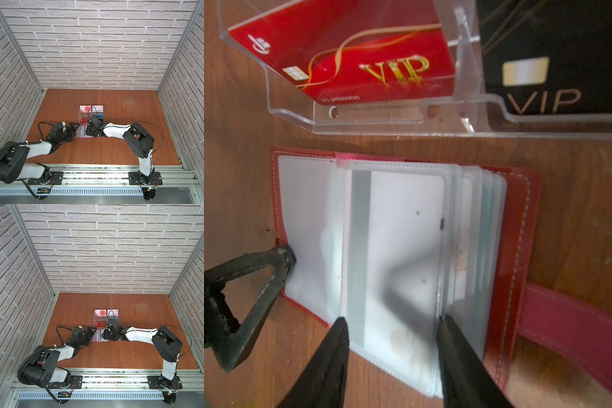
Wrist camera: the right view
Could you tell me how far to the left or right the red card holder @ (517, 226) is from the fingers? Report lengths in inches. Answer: right by 1.9 inches
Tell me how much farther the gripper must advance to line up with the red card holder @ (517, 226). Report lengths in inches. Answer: about 0.5 inches
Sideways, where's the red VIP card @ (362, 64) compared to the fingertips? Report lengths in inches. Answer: left by 0.4 inches
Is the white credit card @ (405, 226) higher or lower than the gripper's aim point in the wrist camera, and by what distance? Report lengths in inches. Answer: up by 1.3 inches
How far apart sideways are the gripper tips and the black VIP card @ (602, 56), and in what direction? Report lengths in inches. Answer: right by 2.1 inches
